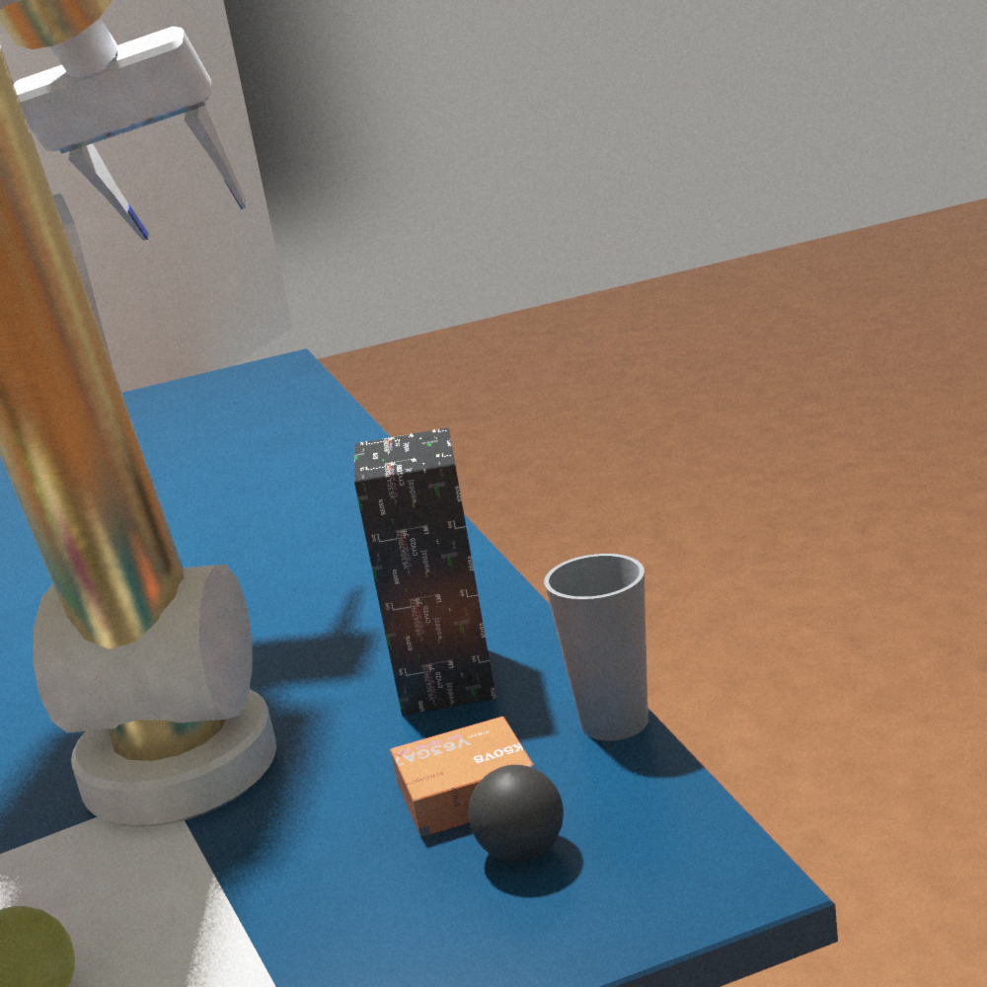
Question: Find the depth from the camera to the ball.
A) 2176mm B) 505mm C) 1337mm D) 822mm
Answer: D

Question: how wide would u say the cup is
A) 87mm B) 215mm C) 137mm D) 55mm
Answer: D

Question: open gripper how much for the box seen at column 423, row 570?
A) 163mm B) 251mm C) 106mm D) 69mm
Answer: D

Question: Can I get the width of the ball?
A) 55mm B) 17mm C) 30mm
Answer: A

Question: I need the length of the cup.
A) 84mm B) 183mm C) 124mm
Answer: C

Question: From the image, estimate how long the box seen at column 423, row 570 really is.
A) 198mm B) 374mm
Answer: A

